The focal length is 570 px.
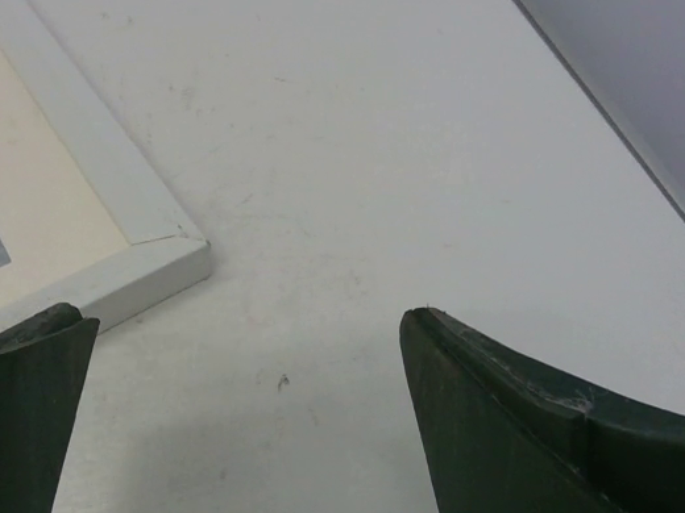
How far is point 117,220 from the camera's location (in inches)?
9.45

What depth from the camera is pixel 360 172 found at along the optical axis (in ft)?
0.974

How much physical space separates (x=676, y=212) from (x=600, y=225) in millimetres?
53

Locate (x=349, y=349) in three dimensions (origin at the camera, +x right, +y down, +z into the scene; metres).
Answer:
(0.002, 0.038, 0.239)

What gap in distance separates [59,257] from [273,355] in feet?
0.333

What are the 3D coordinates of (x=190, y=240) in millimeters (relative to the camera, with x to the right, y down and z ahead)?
(-62, -7, 225)

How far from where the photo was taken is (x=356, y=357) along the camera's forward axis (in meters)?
0.238

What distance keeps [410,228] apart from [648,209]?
0.425 ft

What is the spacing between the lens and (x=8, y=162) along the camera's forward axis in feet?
0.833

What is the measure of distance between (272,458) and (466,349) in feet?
0.392

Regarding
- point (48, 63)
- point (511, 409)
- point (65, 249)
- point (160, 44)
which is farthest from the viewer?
point (160, 44)

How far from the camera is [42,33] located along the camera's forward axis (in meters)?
0.285

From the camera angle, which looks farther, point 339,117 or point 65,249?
point 339,117

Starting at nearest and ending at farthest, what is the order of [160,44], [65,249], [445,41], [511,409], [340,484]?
[511,409]
[340,484]
[65,249]
[160,44]
[445,41]

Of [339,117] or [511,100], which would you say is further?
[511,100]

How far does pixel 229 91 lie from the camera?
0.314 metres

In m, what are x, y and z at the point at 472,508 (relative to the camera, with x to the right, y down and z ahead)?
(0.023, 0.046, 0.110)

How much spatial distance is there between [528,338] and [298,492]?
120mm

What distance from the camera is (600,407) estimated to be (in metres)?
0.088

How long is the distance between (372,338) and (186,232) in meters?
0.089

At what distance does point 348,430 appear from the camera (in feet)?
0.722

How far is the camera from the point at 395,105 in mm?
331
